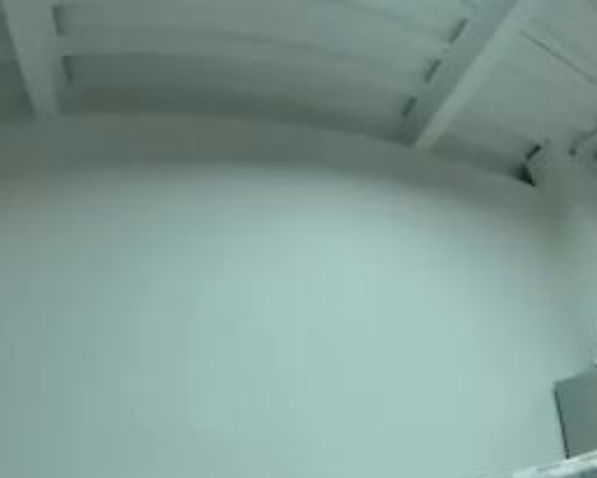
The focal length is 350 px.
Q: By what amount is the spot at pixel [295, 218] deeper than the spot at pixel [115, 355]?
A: About 0.47 metres
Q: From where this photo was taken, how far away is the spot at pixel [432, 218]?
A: About 1.58 metres
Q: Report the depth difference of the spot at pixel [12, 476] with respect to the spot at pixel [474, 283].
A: About -0.83 metres
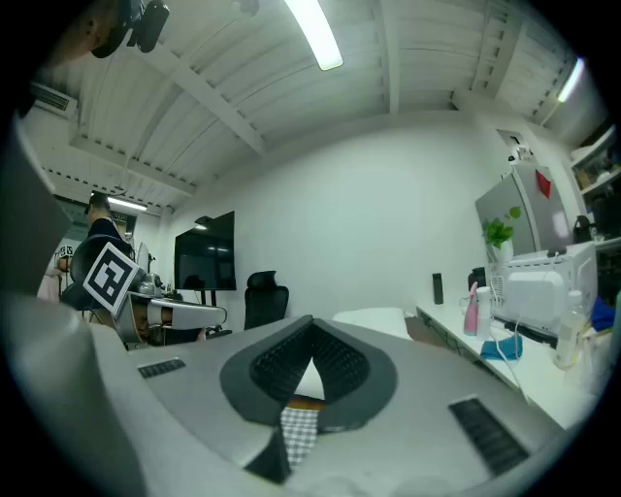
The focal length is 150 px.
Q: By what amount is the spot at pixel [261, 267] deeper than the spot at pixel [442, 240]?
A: About 0.58 metres
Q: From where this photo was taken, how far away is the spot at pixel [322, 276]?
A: About 1.23 metres
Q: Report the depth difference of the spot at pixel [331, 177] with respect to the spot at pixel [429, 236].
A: About 0.39 metres
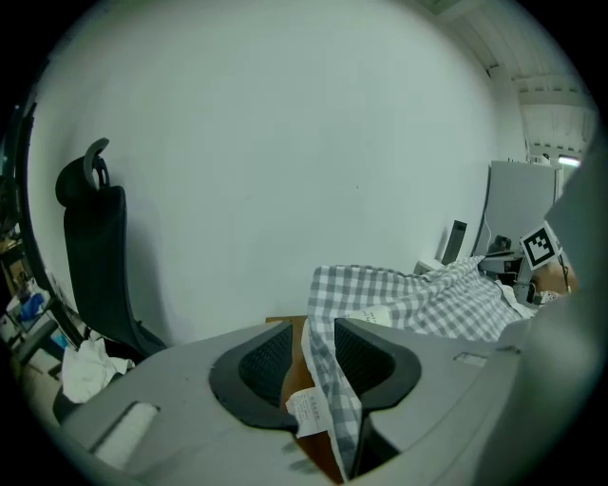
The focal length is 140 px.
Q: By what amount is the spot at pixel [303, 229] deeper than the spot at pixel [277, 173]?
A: About 0.07 metres
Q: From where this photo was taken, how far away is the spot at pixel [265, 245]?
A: About 0.45 metres
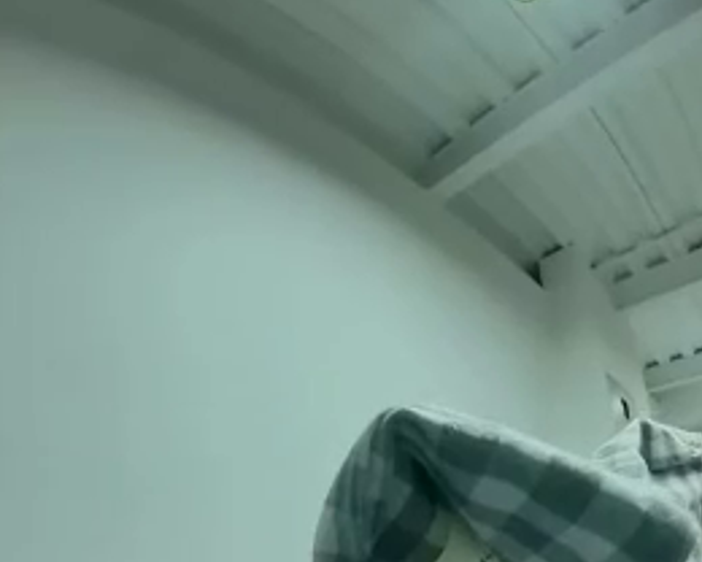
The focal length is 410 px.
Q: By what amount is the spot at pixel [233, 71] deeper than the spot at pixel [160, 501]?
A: About 0.72 metres
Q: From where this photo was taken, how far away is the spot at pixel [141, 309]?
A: About 0.77 metres
